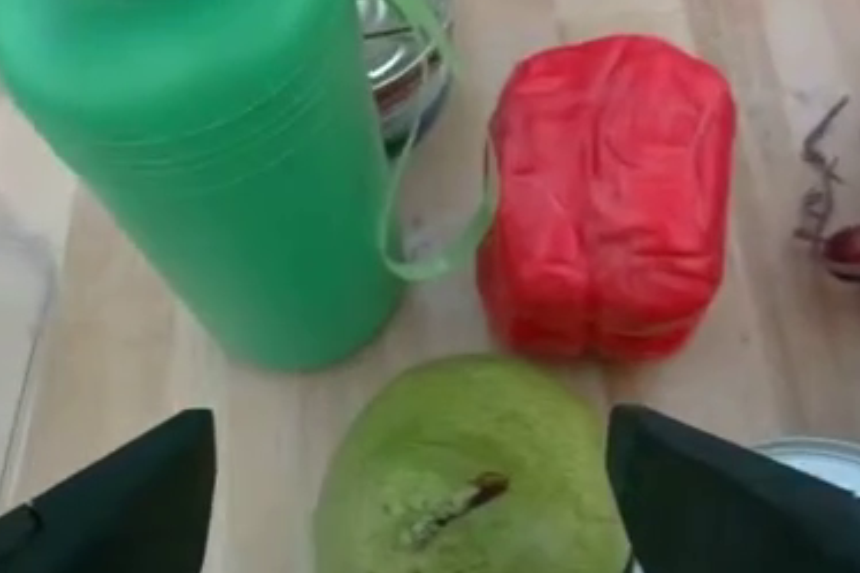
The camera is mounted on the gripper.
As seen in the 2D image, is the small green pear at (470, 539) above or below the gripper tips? below
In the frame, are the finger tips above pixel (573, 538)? yes
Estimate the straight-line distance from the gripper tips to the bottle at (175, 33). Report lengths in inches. 3.0
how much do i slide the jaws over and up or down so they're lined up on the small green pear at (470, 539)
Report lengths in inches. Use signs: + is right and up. (+0.6, -1.5)
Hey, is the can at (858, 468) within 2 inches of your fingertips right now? no
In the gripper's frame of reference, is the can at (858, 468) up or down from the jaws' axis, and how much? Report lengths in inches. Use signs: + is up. -1.6
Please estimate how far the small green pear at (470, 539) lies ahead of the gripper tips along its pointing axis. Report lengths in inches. 1.0
